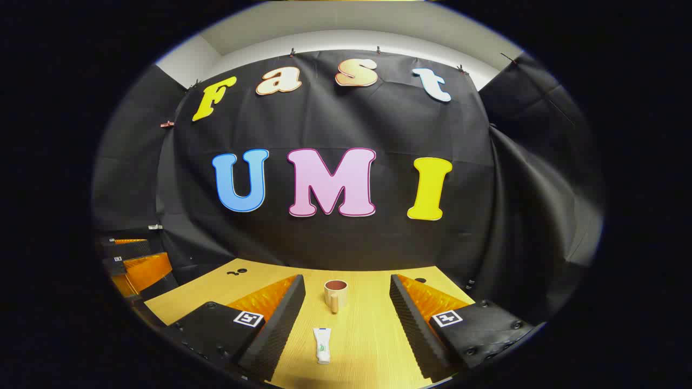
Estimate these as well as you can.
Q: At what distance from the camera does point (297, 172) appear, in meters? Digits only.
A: 0.681
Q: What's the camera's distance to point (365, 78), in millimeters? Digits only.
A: 663
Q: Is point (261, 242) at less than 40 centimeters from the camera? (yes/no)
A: No
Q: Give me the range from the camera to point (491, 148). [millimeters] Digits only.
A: 654
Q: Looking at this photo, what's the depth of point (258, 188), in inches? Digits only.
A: 27.3
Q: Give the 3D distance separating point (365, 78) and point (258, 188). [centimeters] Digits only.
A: 79.0
